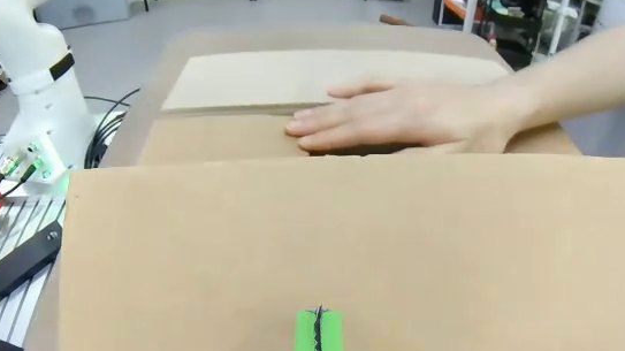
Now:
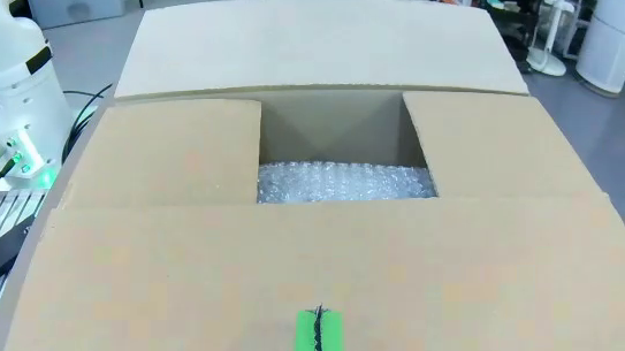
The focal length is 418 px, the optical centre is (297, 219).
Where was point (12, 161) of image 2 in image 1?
[32, 167]
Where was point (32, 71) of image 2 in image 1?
[55, 78]
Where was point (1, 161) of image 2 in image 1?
[22, 166]
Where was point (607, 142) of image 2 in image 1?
[609, 146]
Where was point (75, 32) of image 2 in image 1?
[80, 35]
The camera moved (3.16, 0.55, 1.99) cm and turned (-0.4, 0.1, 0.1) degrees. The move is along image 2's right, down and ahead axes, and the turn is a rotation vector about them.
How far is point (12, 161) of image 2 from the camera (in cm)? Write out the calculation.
Match in image 1: (32, 167)
Lens distortion: too large to triangulate
Estimated depth: about 57.9 cm
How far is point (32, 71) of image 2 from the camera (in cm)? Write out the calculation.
Match in image 1: (55, 78)
Lens distortion: too large to triangulate
Estimated depth: about 52.4 cm
